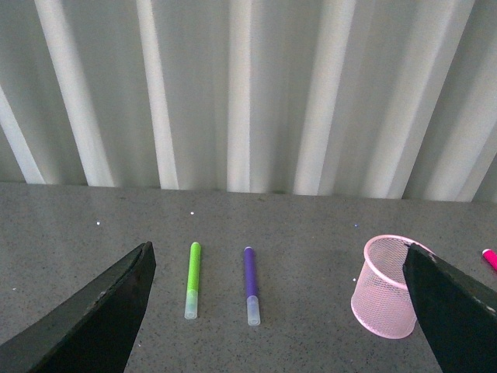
Camera view: the green marker left or right of the gripper?
=> For alignment with the green marker, the direction of travel is left.
Camera frame question: should the TCP go up or down to point at the green marker?
=> Per the wrist feed, pointing the jaws at the green marker needs a move down.
What lateral offset separates the purple pen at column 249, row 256 from the gripper's fingertips?
=> The arm's lateral step to align the jaws with the purple pen is 0.6 cm left.
Question for the scene: gripper goes 68 cm ahead in its facing direction — is the purple pen still beyond it?
=> No
